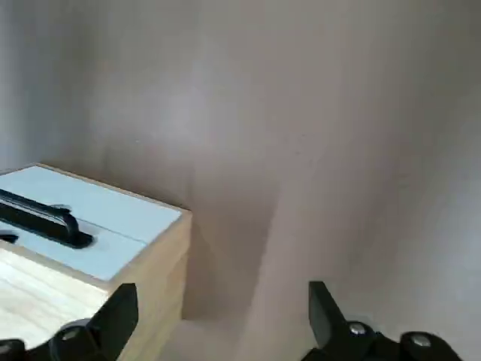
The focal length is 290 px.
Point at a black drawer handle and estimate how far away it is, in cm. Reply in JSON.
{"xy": [65, 233], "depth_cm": 37.8}
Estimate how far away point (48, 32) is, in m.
0.470
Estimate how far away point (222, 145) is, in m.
0.441
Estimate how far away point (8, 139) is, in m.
0.582
